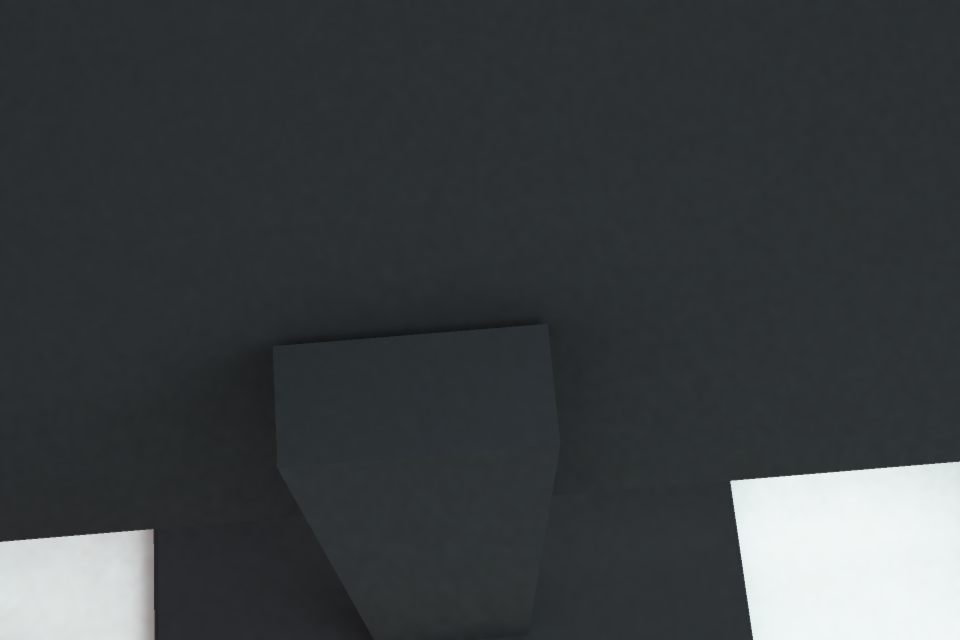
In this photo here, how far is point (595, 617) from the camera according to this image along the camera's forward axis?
54.0cm

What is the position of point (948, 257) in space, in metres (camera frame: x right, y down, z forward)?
(0.090, -0.012, 0.281)

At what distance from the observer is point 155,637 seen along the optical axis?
54.1 cm

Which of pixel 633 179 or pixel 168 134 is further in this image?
pixel 633 179

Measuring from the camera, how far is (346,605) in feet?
1.780

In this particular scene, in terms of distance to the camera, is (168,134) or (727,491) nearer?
(168,134)

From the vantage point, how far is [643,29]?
0.192m

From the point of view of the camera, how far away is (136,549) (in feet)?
1.839

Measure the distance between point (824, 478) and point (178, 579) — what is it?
0.818ft

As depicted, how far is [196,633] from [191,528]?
3.9 cm

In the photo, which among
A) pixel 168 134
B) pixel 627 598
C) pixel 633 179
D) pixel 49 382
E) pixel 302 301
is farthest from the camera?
pixel 627 598

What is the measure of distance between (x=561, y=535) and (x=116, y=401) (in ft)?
0.860

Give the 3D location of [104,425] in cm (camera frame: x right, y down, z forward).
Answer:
(-8.7, 2.4, 33.8)

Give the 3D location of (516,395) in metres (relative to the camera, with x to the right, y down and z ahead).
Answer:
(0.007, 0.015, 0.288)

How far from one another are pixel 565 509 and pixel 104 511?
7.75 inches

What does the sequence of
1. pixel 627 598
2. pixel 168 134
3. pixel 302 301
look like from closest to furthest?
pixel 168 134 → pixel 302 301 → pixel 627 598

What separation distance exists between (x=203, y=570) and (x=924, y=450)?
0.268 m

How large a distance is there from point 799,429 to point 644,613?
16.8cm

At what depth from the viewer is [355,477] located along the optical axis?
0.969ft

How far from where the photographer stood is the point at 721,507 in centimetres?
55.4

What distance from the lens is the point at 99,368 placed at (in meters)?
0.300

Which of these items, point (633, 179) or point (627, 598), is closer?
point (633, 179)

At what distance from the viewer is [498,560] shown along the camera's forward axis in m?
0.393
